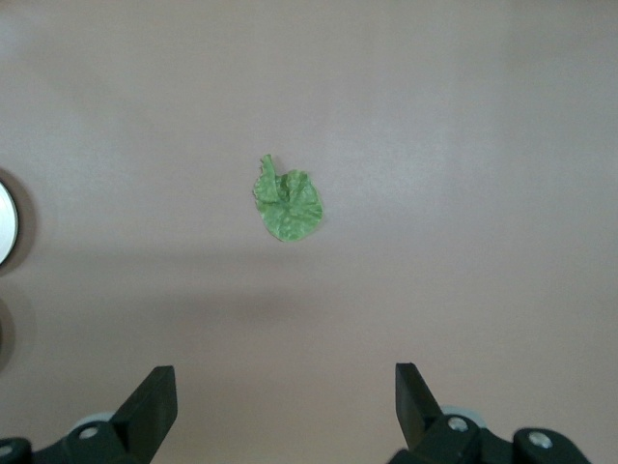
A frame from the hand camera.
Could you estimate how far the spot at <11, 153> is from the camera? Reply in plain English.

The spot at <11, 153> lies at roughly 62.0 centimetres from the camera.

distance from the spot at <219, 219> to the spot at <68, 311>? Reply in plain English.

The 3D distance between the spot at <219, 219> and the spot at <68, 311> comes to 31.1 centimetres.

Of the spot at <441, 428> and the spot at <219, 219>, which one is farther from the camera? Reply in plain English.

When the spot at <219, 219> and the spot at <441, 428> are compared by camera distance, the farther is the spot at <219, 219>.

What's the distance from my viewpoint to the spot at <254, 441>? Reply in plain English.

The spot at <254, 441> appears at a camera distance of 64.9 centimetres.

